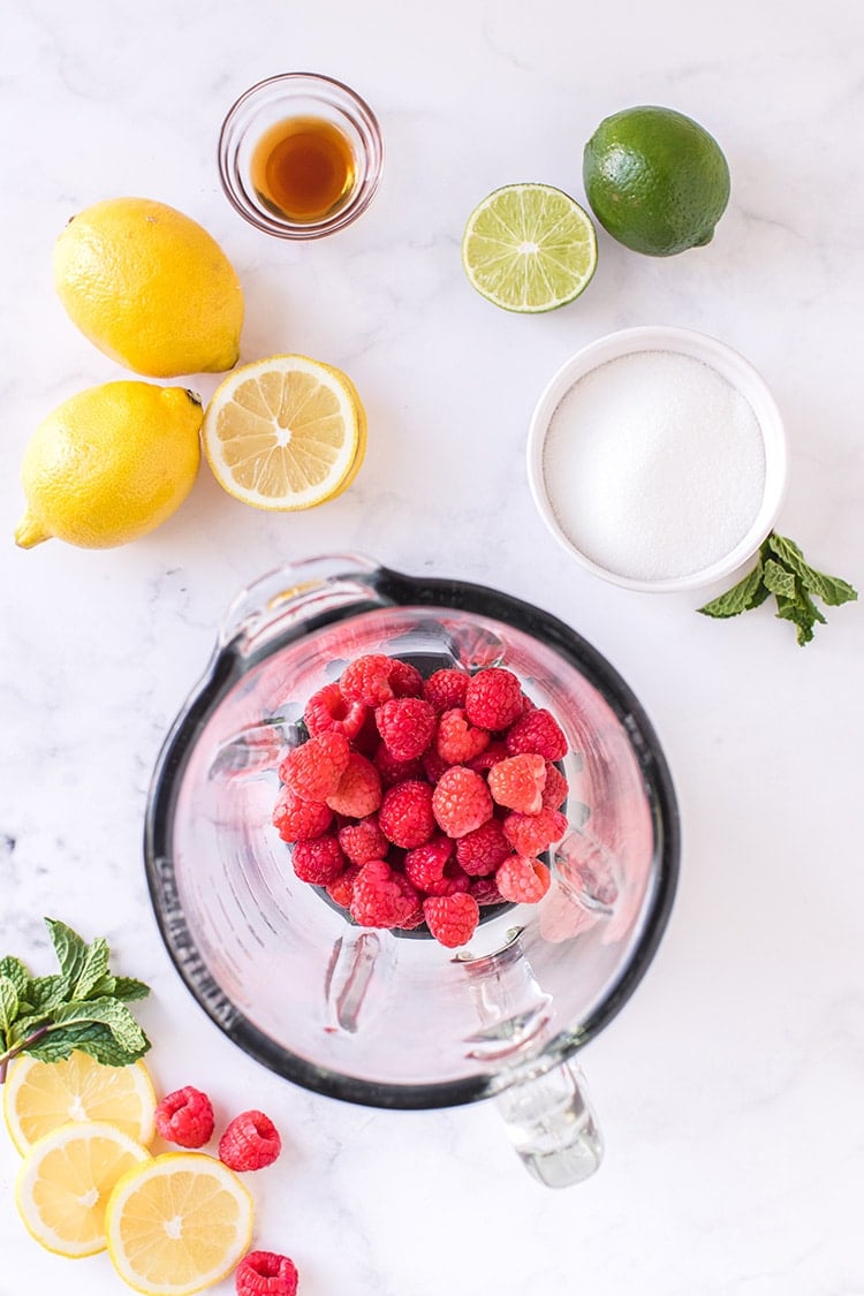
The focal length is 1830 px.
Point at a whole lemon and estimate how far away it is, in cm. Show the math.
Location: (149, 288)
Endpoints: (69, 221), (236, 360)
Size in pixels = √((236 - 69)² + (360 - 221)²) = 217 px
Physical size ≈ 7.7 cm
Distance from the camera = focal length × physical size / size in pixels = 1830 × 7.7 / 217 = 64.9 cm
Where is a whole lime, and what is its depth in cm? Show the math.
Location: (656, 180)
Endpoints: (605, 118), (706, 242)
Size in pixels = √((706 - 605)² + (242 - 118)²) = 160 px
Physical size ≈ 5.7 cm
Distance from the camera = focal length × physical size / size in pixels = 1830 × 5.7 / 160 = 65.2 cm
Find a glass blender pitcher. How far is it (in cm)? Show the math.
Location: (409, 976)
Endpoints: (243, 592), (591, 1168)
Size in pixels = √((591 - 243)² + (1168 - 592)²) = 673 px
Physical size ≈ 22.9 cm
Distance from the camera = focal length × physical size / size in pixels = 1830 × 22.9 / 673 = 62.3 cm
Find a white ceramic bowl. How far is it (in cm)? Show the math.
Location: (727, 372)
Endpoints: (586, 346), (752, 553)
Size in pixels = √((752 - 586)² + (553 - 346)²) = 265 px
Physical size ≈ 9.8 cm
Distance from the camera = focal length × physical size / size in pixels = 1830 × 9.8 / 265 = 67.7 cm
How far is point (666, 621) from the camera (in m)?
0.697
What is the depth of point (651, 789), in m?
0.597
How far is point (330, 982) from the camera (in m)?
0.648
